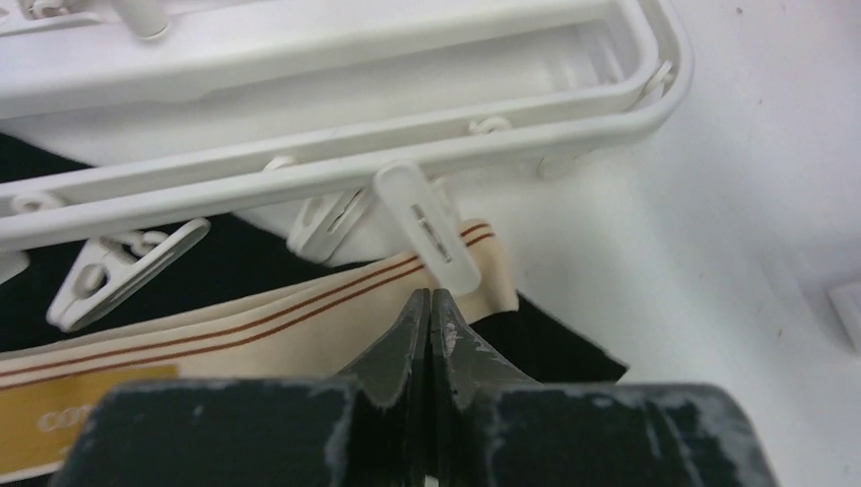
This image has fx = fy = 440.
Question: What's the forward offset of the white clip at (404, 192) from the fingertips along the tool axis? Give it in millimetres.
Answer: Something like 18 millimeters.

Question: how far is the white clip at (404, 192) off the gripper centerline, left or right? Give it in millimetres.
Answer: Close to 8 millimeters to the left.

